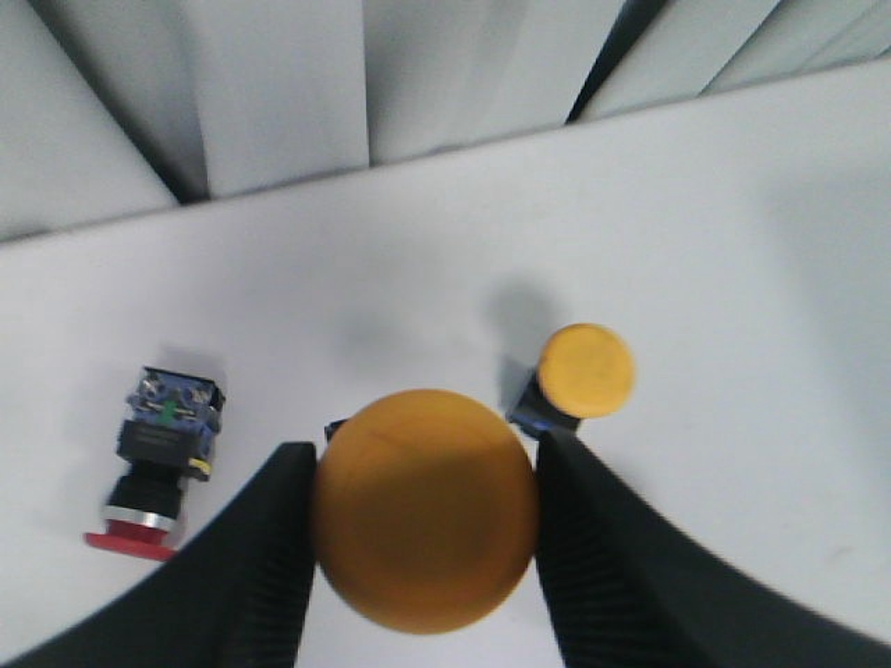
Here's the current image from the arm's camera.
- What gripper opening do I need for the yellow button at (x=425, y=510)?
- 3.5 cm
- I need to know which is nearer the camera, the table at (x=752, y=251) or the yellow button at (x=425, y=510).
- The yellow button
